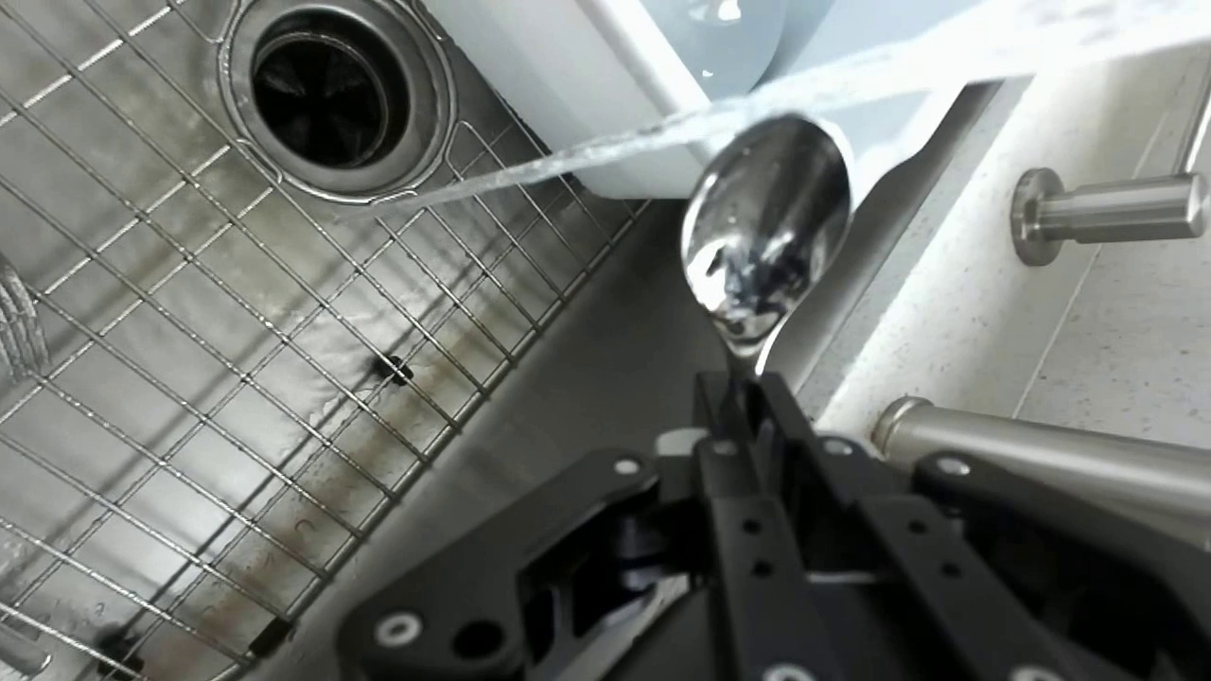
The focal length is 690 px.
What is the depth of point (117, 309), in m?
0.33
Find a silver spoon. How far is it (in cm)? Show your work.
Position in the image: (772, 222)
Edge pixels: (699, 301), (833, 139)
Size in pixels = √((833 - 699)² + (301 - 139)²) = 210 px
Physical size ≈ 4.8 cm
Depth = focal length · physical size / size in pixels = 690 · 4.8 / 210 = 15.8 cm
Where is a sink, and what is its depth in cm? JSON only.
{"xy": [587, 377], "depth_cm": 41.5}
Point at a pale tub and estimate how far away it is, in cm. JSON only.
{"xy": [559, 76], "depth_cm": 33.0}
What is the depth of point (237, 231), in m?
0.36
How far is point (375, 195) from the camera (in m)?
0.39
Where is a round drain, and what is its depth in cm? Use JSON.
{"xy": [326, 96], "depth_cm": 40.2}
